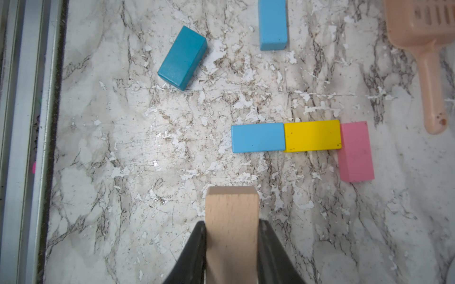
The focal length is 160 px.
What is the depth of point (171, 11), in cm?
19.4
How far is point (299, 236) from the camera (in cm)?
18.4
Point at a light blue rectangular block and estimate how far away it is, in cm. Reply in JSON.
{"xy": [253, 137], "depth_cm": 17.4}
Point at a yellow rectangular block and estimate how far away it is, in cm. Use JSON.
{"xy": [311, 135], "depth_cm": 17.4}
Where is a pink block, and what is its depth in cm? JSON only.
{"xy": [354, 153], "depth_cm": 17.4}
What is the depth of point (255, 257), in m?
0.082
